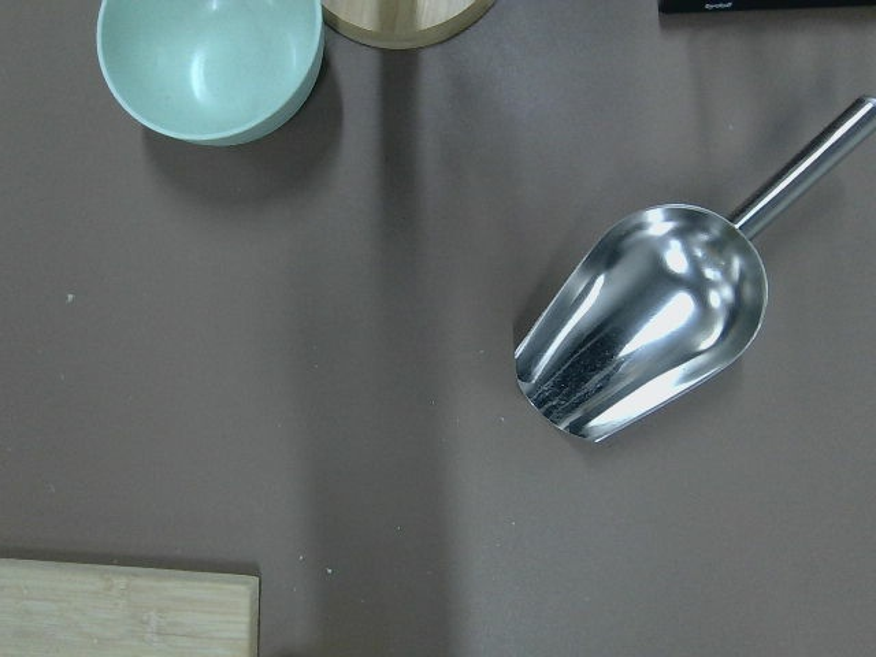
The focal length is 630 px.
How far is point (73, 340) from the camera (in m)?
0.42
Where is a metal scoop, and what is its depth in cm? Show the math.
Position in the image: (661, 307)
Edges: (675, 204), (752, 337)
Span in the image = sqrt((752 - 675)^2 + (337 - 204)^2) = 154 px
Real span: about 8.2 cm
Depth = focal length * real span / span in the image = 630 * 8.2 / 154 = 33.5 cm
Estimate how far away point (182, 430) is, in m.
0.41
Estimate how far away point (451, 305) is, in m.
0.39
